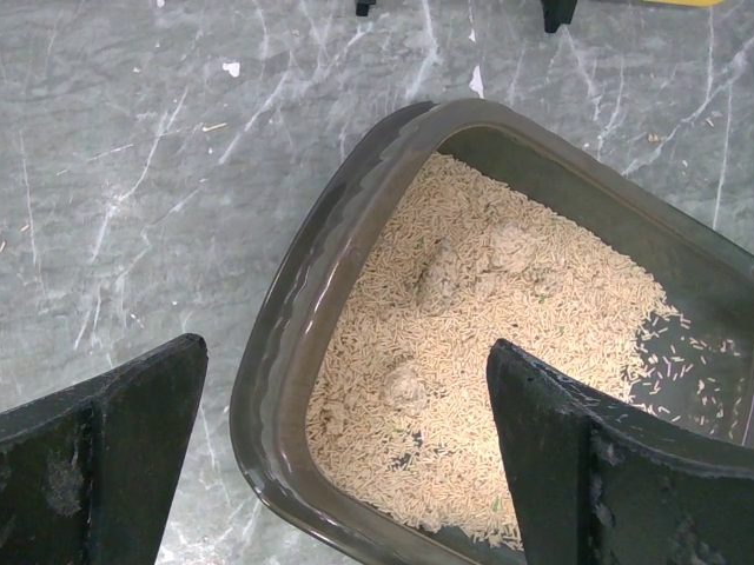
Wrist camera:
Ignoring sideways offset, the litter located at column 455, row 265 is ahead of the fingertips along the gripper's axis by 0.138 meters.
